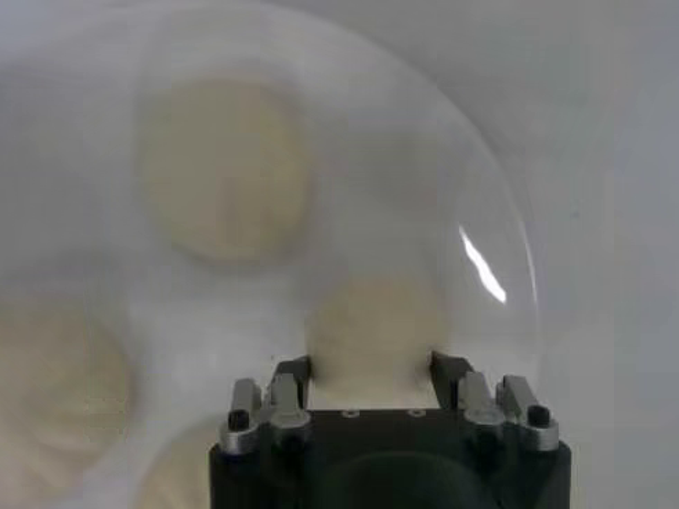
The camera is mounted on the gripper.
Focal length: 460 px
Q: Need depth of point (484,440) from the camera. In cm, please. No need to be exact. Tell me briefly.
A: Point (484,440) lies at roughly 15 centimeters from the camera.
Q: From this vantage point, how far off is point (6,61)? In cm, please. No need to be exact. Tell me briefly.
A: From the viewpoint of this photo, point (6,61) is 20 centimeters away.
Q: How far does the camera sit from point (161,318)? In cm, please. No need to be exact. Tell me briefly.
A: From the lens, point (161,318) is about 22 centimeters away.
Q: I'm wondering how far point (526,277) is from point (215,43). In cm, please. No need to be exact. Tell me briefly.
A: Straight-line distance, point (215,43) to point (526,277): 20 centimeters.
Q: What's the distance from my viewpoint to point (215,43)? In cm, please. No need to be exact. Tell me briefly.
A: The distance from the camera to point (215,43) is 20 centimeters.
